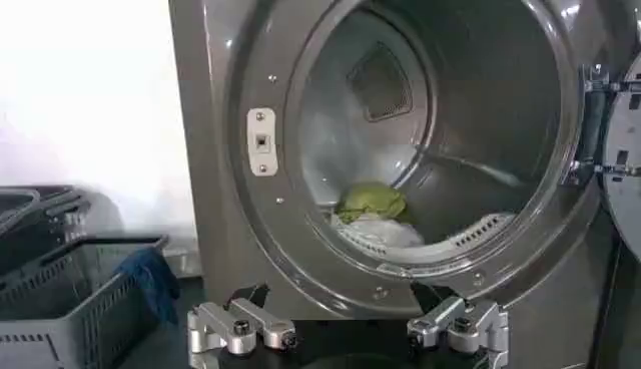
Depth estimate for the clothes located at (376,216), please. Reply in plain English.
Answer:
About 12 cm.
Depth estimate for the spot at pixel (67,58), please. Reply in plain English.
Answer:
About 10 cm.
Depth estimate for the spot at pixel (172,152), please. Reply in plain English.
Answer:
About 11 cm.
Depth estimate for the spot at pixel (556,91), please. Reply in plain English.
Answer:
About 7 cm.
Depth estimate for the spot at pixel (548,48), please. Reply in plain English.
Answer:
About 6 cm.
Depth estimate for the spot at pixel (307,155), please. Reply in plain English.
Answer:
About 13 cm.
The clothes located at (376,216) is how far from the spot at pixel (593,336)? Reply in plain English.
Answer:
About 7 cm.
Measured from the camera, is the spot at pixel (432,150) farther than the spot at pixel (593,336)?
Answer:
Yes
